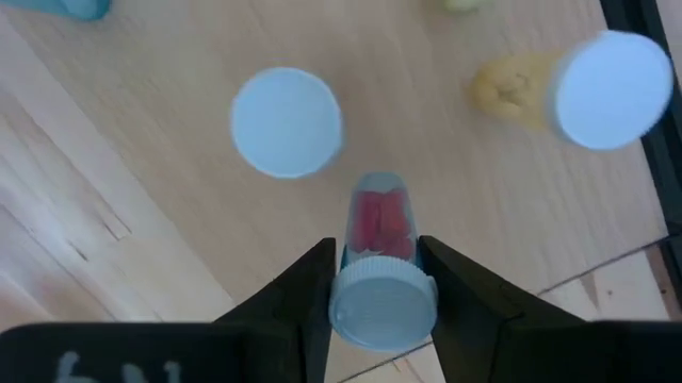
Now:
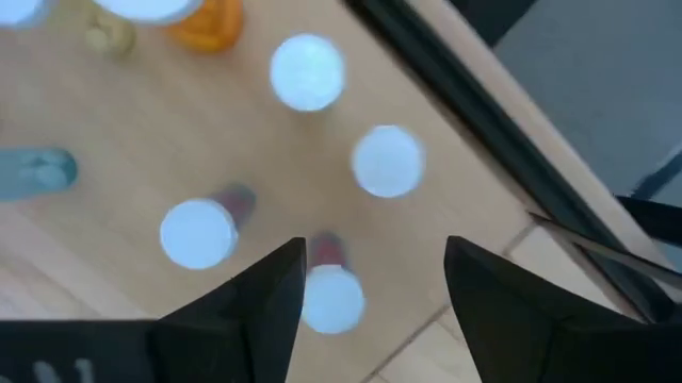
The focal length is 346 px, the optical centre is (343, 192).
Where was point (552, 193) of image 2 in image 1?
out of view
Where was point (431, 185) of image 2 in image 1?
[562, 152]
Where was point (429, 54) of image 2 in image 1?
out of view
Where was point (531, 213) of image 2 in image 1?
[668, 222]
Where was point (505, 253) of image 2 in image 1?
[611, 260]
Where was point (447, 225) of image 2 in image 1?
[560, 207]
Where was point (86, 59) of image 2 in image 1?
out of view
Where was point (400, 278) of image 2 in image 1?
[478, 254]
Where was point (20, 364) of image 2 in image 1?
on the gripper
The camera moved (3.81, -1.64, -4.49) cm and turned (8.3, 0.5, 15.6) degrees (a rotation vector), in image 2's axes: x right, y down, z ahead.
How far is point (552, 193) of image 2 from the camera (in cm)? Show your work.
In image 1: out of view, so can't triangulate
Depth ~ 22.6 cm
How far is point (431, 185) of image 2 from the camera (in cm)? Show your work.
In image 1: (562, 152)
Lens distortion: small
Corrected for the turn = (562, 152) rotated by (-8.3, -0.5, -15.6) degrees = (542, 146)
Parallax in x = 542 - 431 = 111 px
Pixels from centre = 542 - 343 = 199 px
Depth = (focal length * move right - pixels from centre * move ahead) / parallax = (346 * 3.81 - 199 * (-4.49)) / 111 = (1318.26 - (-893.51)) / 111 = 2211.77 / 111 = 19.9 cm
